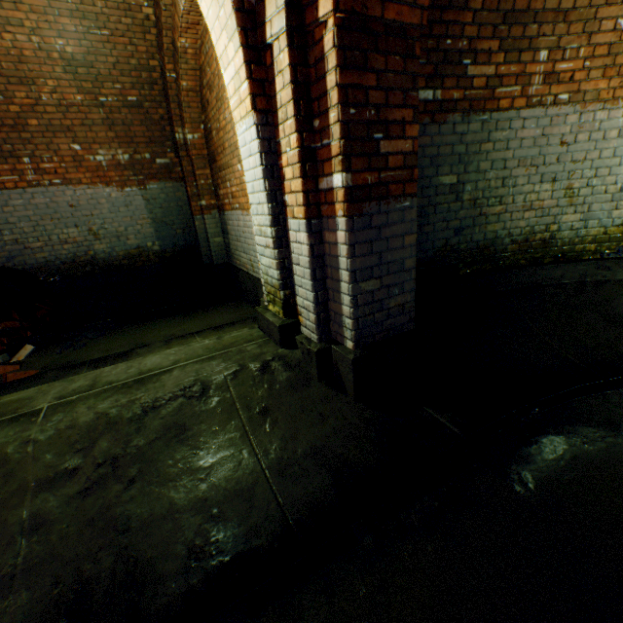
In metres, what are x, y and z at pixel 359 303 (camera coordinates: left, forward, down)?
(-0.36, 2.36, -0.06)

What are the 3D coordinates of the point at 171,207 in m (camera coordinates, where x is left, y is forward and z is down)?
(2.95, 6.59, -2.19)

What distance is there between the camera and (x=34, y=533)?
5.45 feet

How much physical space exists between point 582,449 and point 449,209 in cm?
239

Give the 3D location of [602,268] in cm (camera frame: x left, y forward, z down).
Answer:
(-343, 368, -51)

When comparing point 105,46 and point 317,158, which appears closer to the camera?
point 317,158

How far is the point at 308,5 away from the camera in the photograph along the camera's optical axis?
183cm

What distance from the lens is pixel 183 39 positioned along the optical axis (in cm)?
462

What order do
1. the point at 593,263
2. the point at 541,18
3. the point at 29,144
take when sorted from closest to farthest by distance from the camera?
the point at 541,18 < the point at 593,263 < the point at 29,144

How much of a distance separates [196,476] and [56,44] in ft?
21.4

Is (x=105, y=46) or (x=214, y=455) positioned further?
(x=105, y=46)

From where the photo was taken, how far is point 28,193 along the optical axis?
17.9 feet

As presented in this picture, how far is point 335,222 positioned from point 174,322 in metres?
3.94

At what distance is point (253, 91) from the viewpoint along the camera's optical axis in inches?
87.7

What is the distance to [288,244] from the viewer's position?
270cm

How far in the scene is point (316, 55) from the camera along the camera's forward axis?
194 cm

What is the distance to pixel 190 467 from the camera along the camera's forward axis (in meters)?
1.99

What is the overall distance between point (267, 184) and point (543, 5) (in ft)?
9.90

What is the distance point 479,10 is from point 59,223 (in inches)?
273

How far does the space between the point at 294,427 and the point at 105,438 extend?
1253 millimetres

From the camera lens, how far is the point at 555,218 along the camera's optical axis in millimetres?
3605

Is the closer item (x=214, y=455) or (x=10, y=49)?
(x=214, y=455)

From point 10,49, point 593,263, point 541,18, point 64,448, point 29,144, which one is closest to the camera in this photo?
point 64,448
